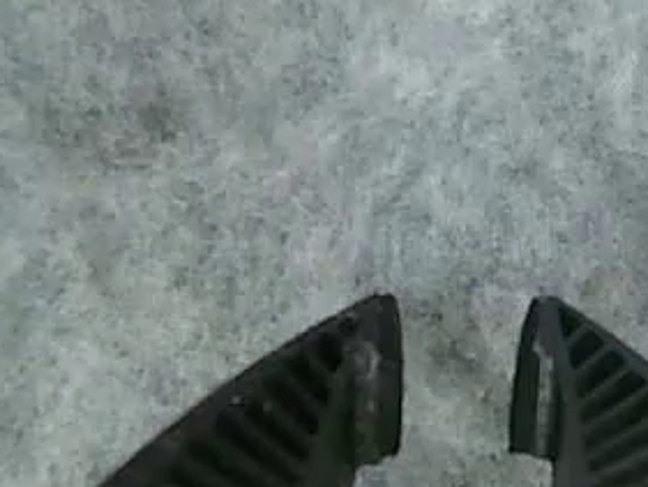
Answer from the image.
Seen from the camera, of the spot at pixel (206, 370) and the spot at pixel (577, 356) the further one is the spot at pixel (206, 370).
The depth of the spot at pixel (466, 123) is 15.3 centimetres.
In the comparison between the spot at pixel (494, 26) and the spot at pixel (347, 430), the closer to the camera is the spot at pixel (347, 430).
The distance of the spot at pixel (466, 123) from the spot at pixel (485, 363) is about 3.6 centimetres.
